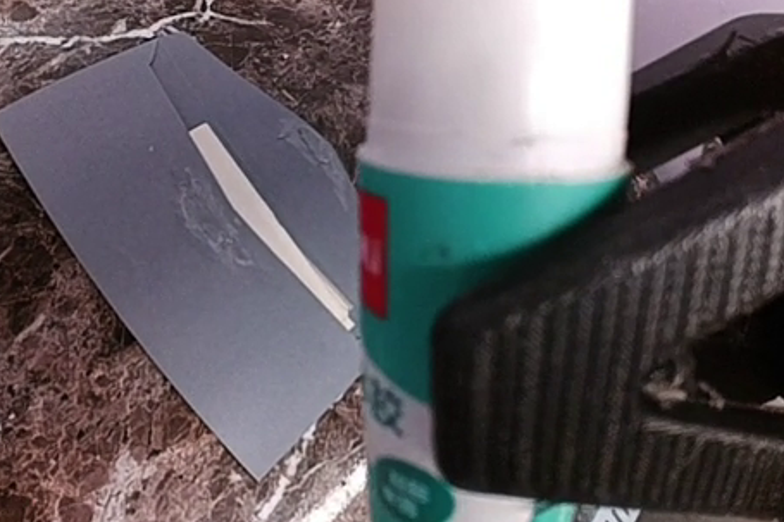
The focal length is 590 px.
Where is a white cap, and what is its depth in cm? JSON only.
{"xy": [504, 14], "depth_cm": 4.2}
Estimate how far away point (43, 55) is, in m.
0.252
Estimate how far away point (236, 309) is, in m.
0.274
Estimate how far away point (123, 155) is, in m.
0.263
